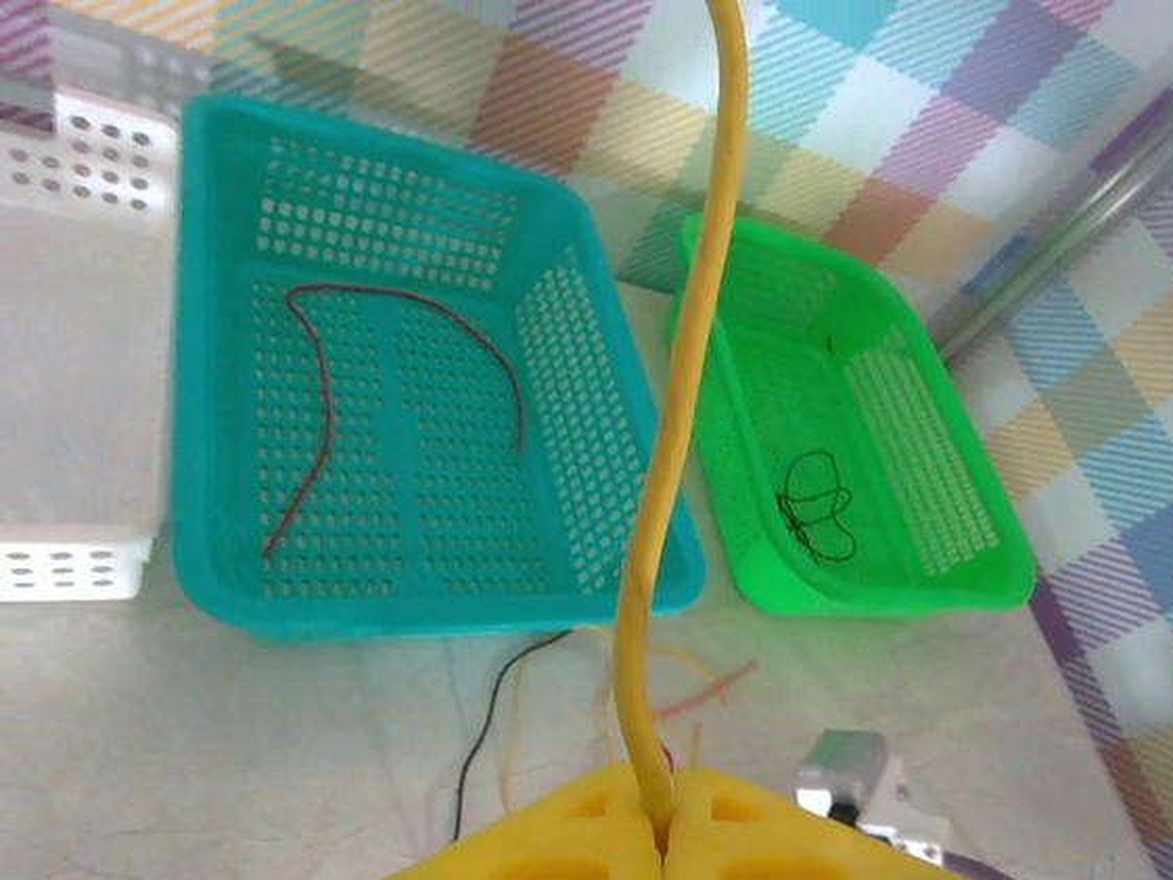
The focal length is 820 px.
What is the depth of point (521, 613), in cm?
39.0
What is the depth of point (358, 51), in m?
0.556
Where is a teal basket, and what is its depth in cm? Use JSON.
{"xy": [433, 527], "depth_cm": 51.0}
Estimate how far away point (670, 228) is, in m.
0.746
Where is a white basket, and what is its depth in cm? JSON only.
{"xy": [86, 189], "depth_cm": 49.8}
